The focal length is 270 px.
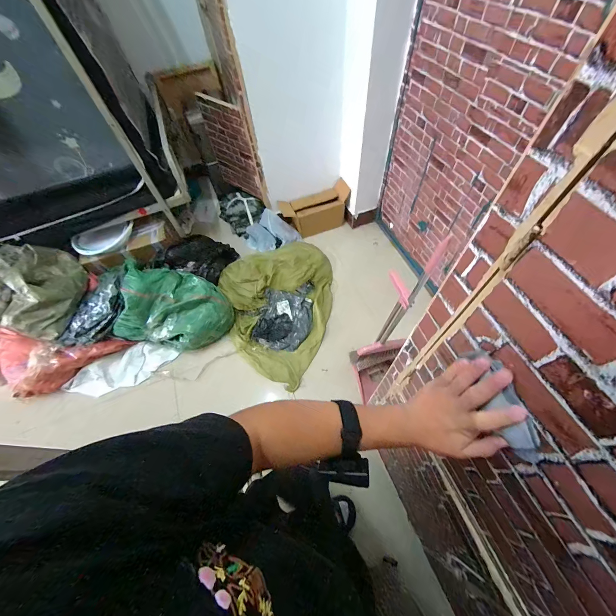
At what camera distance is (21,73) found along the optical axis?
1.06 m

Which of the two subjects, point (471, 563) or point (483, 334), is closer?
point (483, 334)

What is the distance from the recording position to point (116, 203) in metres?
1.58

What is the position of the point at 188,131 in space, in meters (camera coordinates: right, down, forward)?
(-0.845, -1.247, 1.917)

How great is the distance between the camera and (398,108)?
1.35 m

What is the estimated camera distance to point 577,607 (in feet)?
1.04

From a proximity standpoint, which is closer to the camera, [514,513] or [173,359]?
[514,513]

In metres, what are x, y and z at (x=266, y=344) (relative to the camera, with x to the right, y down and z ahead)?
(-0.238, 0.210, 1.548)

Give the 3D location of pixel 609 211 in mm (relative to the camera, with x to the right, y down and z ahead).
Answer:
(188, -60, 168)

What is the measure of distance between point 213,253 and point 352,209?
0.98 metres

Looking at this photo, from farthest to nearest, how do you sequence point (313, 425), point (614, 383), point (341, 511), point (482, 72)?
point (341, 511) → point (482, 72) → point (313, 425) → point (614, 383)

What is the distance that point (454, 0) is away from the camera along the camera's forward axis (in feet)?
3.02

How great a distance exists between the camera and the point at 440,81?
1.10 meters

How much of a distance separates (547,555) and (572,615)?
73mm

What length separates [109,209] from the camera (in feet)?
5.20

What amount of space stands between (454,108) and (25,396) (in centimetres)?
245.9

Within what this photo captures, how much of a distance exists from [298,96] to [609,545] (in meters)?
1.92

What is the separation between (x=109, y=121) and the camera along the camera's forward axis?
122.3 cm

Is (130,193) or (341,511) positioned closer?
(341,511)

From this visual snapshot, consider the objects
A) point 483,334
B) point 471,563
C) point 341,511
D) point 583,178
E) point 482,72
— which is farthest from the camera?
point 341,511

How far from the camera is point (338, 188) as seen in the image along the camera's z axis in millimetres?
1838

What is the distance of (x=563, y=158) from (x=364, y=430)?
338 millimetres

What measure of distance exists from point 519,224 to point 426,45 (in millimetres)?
1353
